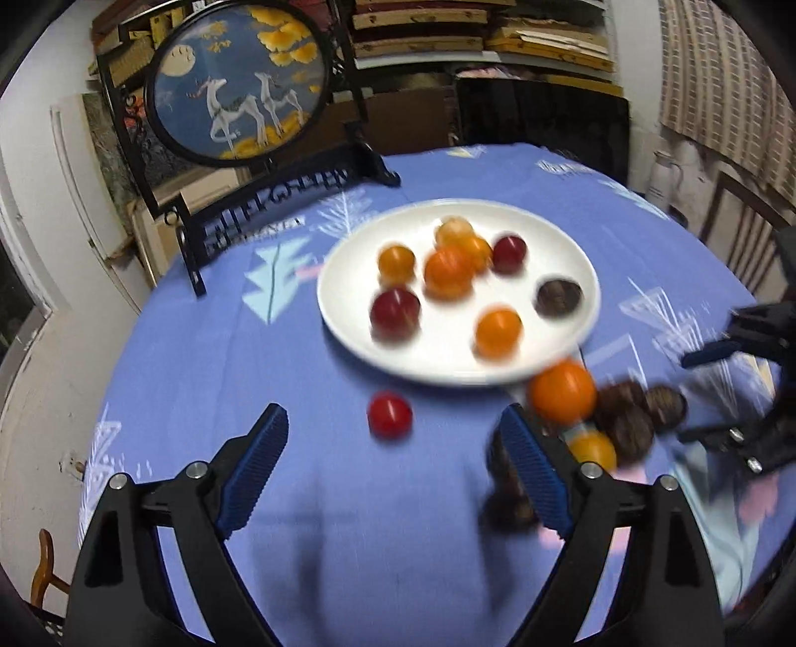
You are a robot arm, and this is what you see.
nearest pick (the blue cloth, the white plate)	the blue cloth
breadth of the red plum	2.9 centimetres
camera depth of the framed deer screen	30.0 centimetres
